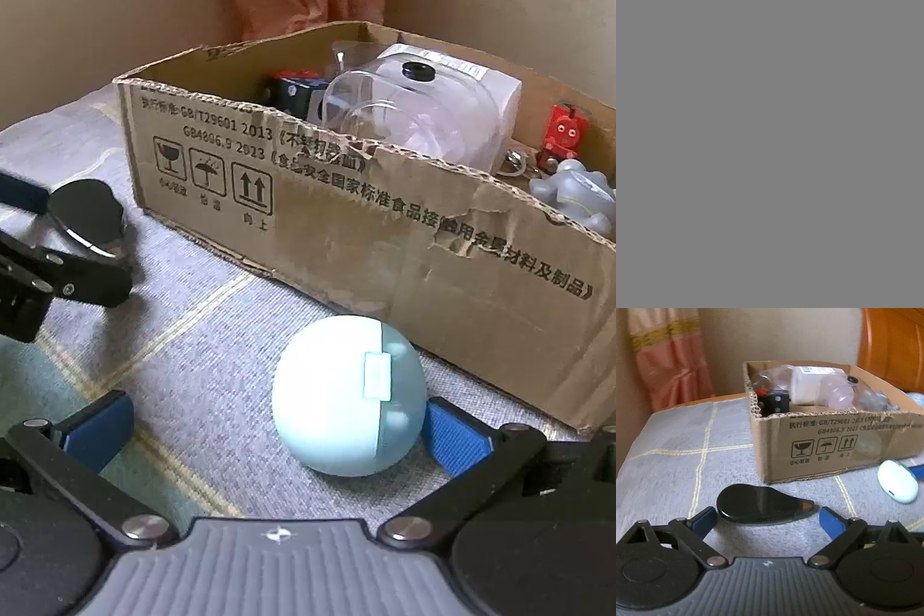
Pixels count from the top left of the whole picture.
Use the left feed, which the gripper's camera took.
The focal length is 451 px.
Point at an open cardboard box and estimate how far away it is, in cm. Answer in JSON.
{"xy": [413, 237], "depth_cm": 14.3}
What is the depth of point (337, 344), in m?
0.120
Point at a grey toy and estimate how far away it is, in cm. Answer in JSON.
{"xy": [578, 194], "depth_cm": 16.8}
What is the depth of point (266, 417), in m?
0.155
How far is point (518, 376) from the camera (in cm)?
14.6
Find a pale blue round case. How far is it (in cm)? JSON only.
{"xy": [344, 392], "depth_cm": 11.3}
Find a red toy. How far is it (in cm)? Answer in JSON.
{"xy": [563, 131], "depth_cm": 24.1}
